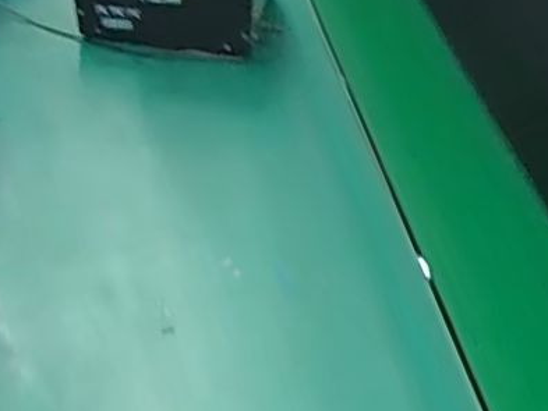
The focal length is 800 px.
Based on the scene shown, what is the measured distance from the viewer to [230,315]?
618mm

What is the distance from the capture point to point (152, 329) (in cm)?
61.6

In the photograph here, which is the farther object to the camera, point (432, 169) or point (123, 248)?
point (432, 169)

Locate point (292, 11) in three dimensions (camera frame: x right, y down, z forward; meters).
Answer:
(0.022, -0.236, 0.962)

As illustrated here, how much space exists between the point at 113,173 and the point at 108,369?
20.0 cm

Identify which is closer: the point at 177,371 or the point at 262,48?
the point at 177,371

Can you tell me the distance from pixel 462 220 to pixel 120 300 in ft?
3.657

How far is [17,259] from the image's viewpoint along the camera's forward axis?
670mm

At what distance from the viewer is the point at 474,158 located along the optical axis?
158.0 centimetres

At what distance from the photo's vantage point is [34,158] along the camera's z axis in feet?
2.467

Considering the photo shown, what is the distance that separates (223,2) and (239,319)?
1.107 feet

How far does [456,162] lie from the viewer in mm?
1636

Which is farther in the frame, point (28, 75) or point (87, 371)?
point (28, 75)

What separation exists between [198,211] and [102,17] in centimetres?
26.2

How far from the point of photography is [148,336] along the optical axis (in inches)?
24.13

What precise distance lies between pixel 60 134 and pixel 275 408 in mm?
356

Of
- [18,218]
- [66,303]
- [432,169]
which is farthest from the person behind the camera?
[432,169]

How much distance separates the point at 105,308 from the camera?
2.075 feet

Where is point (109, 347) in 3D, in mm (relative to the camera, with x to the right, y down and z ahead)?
(-122, 105, 608)

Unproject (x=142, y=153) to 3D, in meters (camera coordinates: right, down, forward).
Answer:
(-0.121, -0.048, 0.742)

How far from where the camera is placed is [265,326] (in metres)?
0.608

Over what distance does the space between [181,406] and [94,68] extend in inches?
15.60

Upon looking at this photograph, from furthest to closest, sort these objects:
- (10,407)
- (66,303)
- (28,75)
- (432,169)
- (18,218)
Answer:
(432,169) → (28,75) → (18,218) → (66,303) → (10,407)
